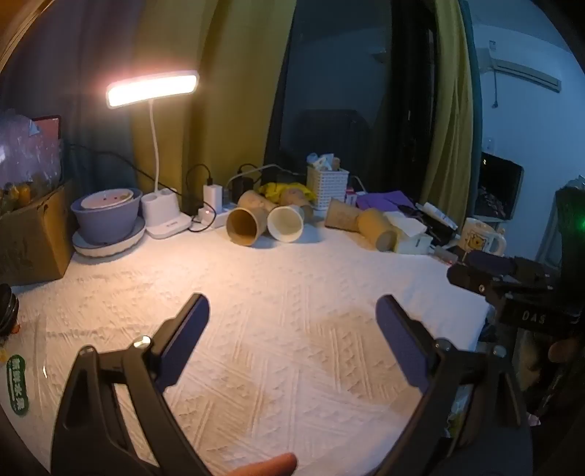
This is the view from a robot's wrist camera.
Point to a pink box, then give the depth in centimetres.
Can't see any pink box
Check whether the camera can see a brown cup. Write 1 for yes and 0 for no.
1
